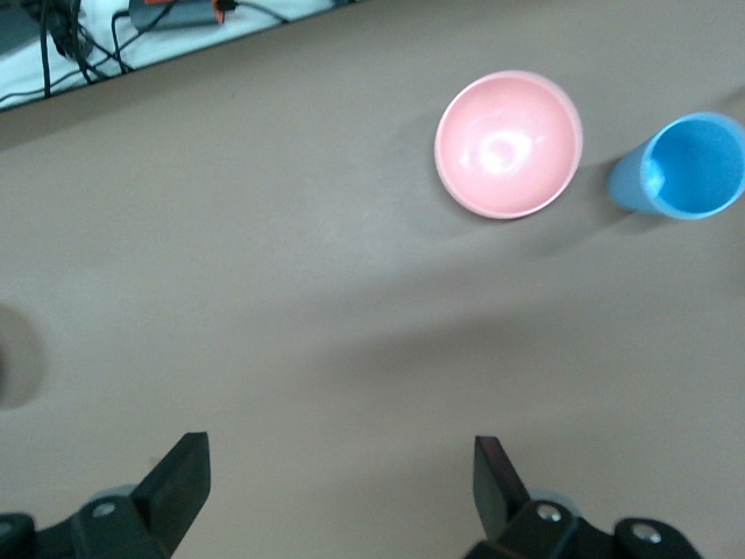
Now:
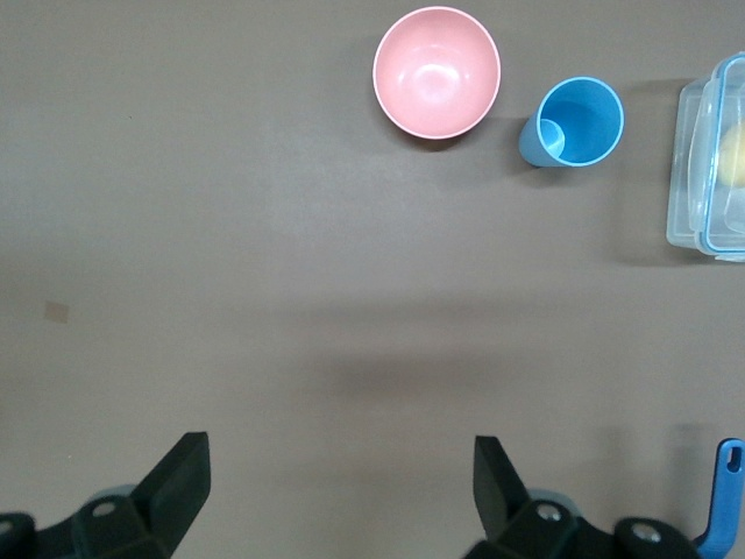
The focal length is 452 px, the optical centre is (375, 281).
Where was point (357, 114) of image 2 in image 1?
[425, 202]
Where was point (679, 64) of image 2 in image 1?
out of view
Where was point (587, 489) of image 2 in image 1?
out of view
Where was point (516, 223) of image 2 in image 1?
[625, 277]
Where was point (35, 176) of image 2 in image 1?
[116, 336]
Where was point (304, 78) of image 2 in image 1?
[361, 178]
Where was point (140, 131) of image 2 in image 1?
[207, 269]
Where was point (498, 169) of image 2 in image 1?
[592, 224]
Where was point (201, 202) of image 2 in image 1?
[282, 327]
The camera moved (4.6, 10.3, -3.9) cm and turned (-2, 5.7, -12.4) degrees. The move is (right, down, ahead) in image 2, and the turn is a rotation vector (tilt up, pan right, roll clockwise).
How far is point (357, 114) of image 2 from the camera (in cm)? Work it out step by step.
In image 1: (425, 202)
Lens distortion: small
Corrected for the turn = (425, 202) rotated by (2, -5.7, 12.4) degrees = (398, 194)
Disparity in y = 194 - 114 = 80 px
Pixels from centre = 194 - 281 = -87 px
Depth = (focal length · move down - pixels from centre · move ahead) / disparity = (452 · 10.3 - (-87) · (-3.9)) / 80 = (4655.6 - 339.3) / 80 = 4316.3 / 80 = 54.0 cm
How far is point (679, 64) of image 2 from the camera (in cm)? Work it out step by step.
In image 1: out of view, so can't triangulate
Depth ≈ 52.8 cm
